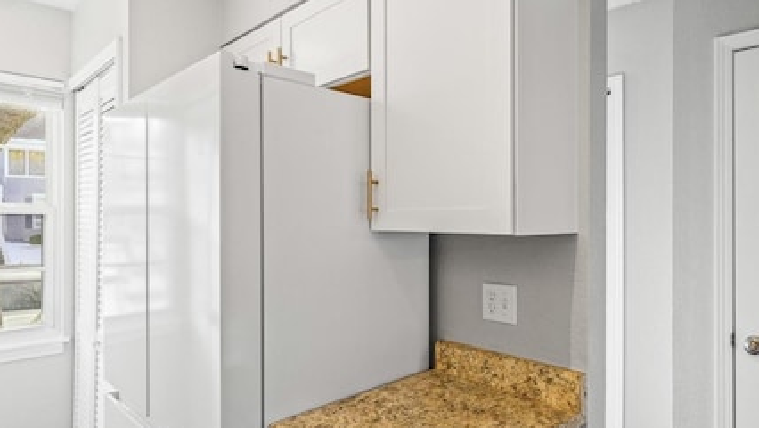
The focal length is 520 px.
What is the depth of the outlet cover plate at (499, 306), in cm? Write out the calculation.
Opposite edges: (499, 283), (499, 323)
Real size ≈ 11.9 cm
Size in the image = 323 − 283 = 40 px
Distance = focal length × real size / size in the image = 520 × 11.9 / 40 = 154.7 cm
